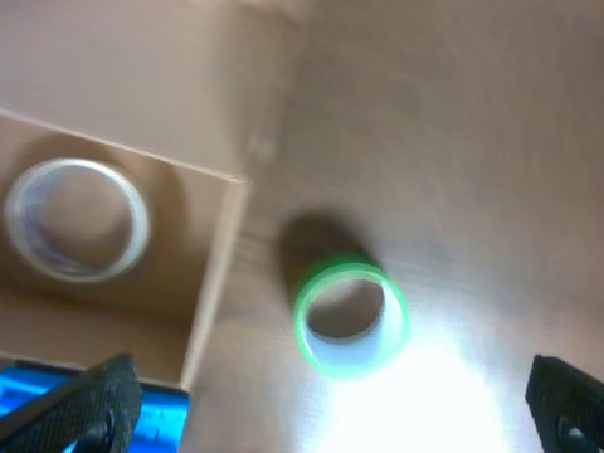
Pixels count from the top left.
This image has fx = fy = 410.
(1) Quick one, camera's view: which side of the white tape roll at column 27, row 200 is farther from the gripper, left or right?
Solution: left
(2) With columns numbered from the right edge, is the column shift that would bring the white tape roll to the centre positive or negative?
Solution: negative
